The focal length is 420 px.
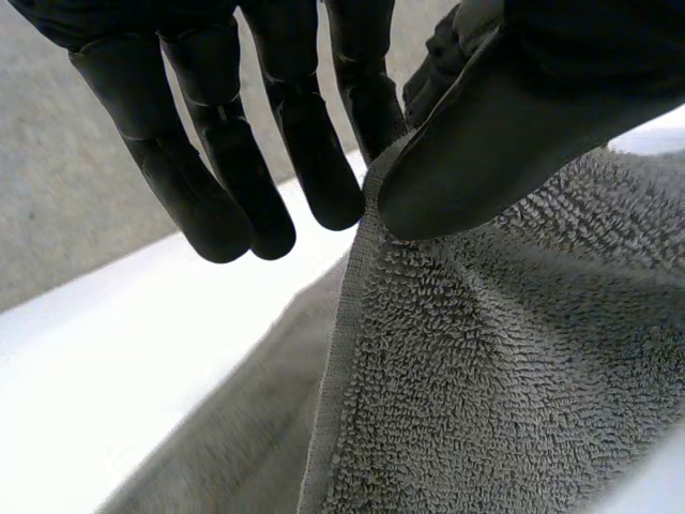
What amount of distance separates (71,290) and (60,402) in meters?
0.26

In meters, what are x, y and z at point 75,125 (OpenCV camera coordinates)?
(-0.355, -0.179, 0.552)

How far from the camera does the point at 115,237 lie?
610 mm

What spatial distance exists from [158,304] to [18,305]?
27.3 centimetres

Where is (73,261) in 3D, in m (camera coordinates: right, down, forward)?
(-0.381, 0.002, 0.588)

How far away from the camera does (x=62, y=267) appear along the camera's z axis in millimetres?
583

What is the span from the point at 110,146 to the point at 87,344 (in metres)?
0.30

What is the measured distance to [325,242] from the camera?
0.44 metres

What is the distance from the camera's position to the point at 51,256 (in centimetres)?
57.3

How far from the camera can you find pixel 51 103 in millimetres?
533

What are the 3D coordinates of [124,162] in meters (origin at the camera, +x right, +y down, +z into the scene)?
(-0.310, -0.139, 0.592)

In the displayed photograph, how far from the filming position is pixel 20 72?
0.51 m

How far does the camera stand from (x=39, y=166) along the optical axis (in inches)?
21.34

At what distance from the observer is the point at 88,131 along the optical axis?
56.1 centimetres

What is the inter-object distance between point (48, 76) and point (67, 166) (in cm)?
11.1

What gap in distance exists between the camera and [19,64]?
20.02 inches

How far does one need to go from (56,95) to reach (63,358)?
1.131 feet

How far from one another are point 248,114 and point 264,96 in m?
0.04
